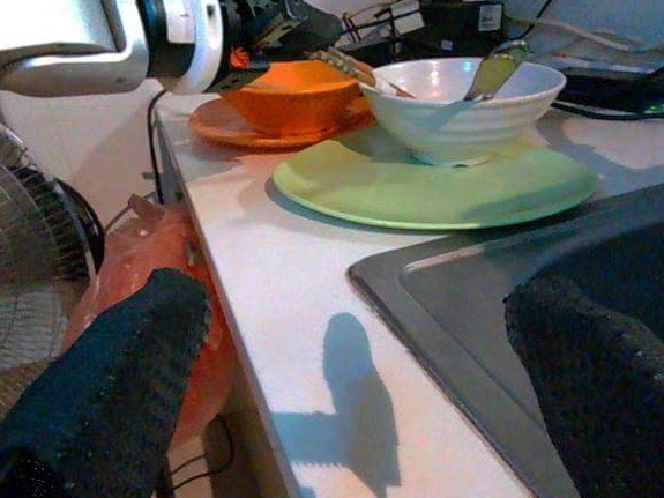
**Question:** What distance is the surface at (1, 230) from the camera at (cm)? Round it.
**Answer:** 47 centimetres

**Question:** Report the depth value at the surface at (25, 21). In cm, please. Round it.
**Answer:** 19 centimetres

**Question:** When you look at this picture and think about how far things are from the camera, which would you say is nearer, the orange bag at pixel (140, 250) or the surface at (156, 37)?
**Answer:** the surface at (156, 37)

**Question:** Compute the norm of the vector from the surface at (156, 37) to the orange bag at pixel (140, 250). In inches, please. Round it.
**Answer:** 11 inches

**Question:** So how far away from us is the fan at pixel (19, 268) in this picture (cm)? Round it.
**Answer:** 49 centimetres

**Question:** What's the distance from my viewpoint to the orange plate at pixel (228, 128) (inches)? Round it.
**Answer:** 19 inches

